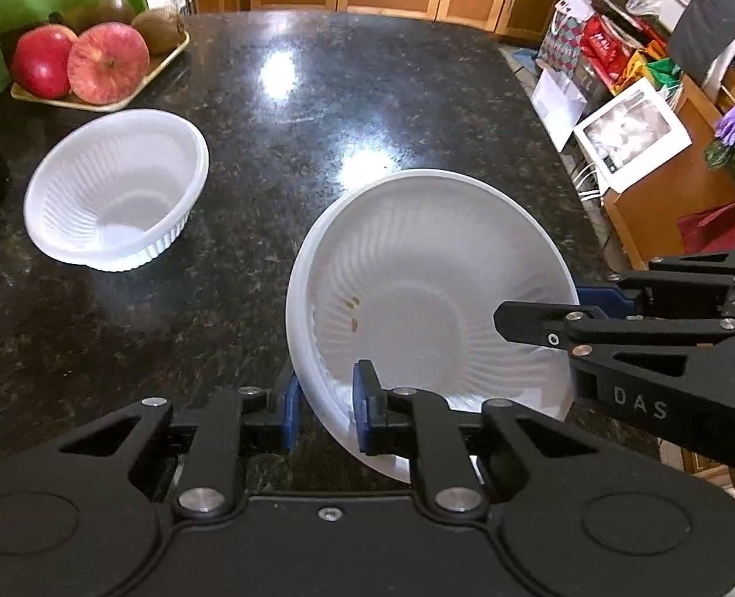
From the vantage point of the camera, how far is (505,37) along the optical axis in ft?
7.049

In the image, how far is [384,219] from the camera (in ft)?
0.614

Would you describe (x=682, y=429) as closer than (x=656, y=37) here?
Yes

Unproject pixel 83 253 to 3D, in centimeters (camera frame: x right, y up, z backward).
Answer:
(-14.7, 2.2, -19.1)

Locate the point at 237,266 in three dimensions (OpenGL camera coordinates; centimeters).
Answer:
(-7.9, 1.9, -25.7)

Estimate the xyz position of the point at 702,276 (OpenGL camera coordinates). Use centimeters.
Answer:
(15.1, 0.7, -15.2)

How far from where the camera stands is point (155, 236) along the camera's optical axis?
0.673 ft

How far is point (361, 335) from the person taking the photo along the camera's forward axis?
19.2 cm

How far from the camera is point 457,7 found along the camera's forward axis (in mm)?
1987

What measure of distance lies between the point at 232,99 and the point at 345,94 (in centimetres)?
9.8

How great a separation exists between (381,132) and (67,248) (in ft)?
0.802

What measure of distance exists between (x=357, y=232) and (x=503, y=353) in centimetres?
8.7

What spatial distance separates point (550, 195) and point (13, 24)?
0.658 m

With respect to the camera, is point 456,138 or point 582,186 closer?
point 456,138

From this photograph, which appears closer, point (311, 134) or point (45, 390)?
point (45, 390)

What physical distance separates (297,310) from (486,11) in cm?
256.0

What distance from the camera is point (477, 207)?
0.190 metres

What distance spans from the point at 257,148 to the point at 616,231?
1.722 m

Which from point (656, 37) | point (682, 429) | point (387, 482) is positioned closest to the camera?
point (682, 429)

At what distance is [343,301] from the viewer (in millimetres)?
187

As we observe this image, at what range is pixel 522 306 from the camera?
17.3cm

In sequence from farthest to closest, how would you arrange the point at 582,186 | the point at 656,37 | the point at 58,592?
the point at 582,186 → the point at 656,37 → the point at 58,592

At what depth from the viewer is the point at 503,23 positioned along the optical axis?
6.769ft
